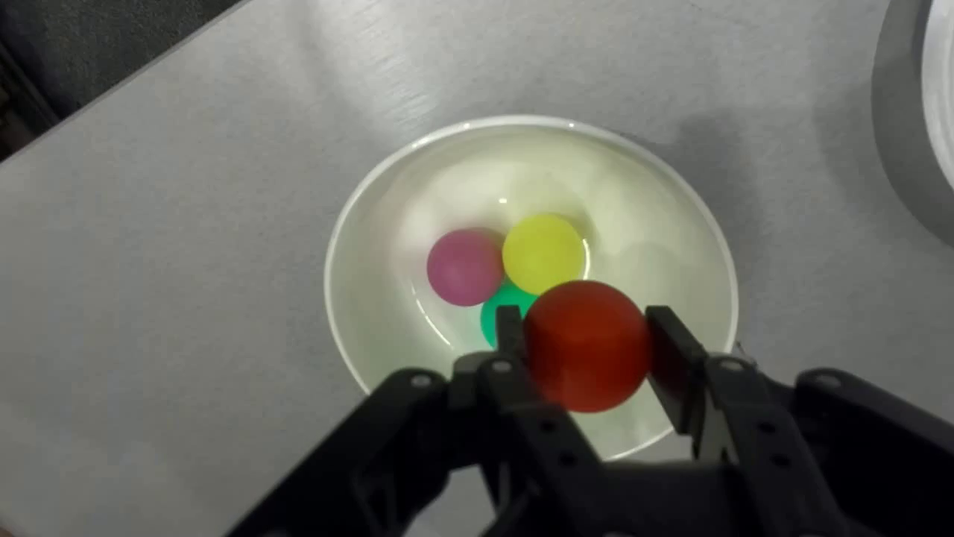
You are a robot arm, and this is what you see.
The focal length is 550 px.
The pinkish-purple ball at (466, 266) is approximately 3.8 cm in width.
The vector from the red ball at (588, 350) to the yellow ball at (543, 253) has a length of 11.6 cm.
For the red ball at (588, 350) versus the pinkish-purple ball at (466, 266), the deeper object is the pinkish-purple ball.
